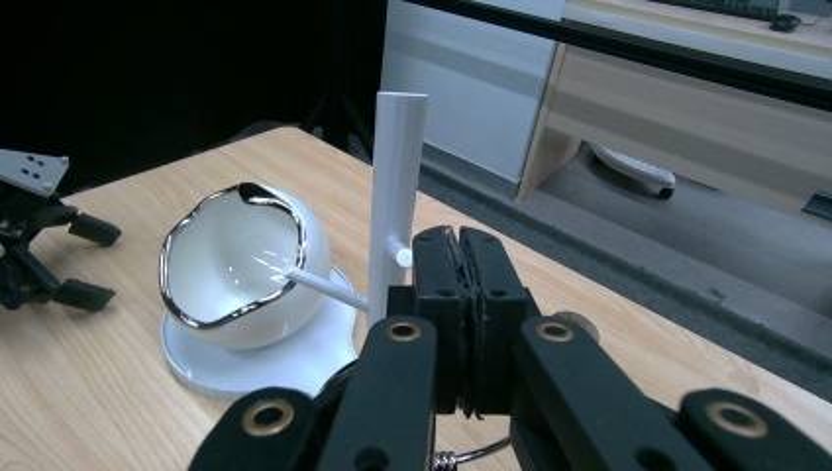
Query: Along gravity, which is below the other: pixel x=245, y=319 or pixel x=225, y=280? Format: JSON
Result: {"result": "pixel x=225, y=280"}
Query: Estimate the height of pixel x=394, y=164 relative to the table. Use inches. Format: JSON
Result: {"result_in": 9.1}
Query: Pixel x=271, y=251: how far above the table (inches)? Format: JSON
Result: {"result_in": 2.1}
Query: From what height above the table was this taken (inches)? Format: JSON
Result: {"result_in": 12.5}
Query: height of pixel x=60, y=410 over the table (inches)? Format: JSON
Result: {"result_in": 0.0}
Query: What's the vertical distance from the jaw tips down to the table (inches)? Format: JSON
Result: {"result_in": 9.6}
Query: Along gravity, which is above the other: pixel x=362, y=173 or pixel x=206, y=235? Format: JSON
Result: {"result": "pixel x=206, y=235"}
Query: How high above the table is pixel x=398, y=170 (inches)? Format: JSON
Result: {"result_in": 9.0}
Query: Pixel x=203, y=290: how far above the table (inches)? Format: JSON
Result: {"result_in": 1.6}
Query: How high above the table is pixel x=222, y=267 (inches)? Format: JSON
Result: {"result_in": 1.7}
